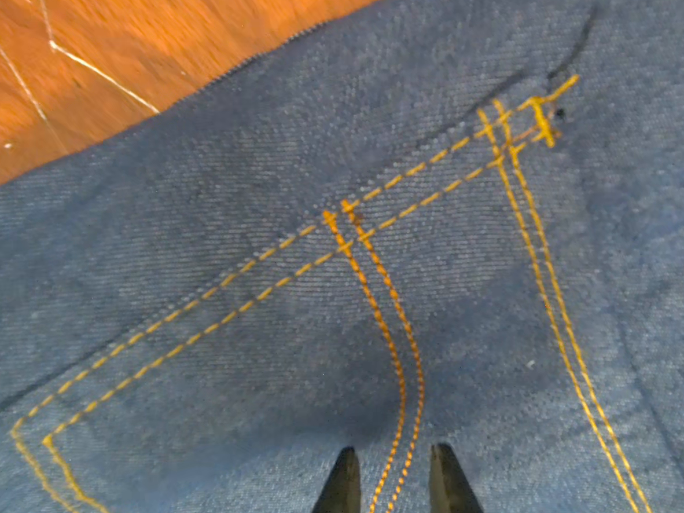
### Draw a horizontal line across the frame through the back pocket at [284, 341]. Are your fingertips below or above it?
below

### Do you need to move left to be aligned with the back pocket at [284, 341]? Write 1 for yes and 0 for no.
1

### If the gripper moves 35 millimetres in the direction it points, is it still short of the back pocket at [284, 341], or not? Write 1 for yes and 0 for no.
0

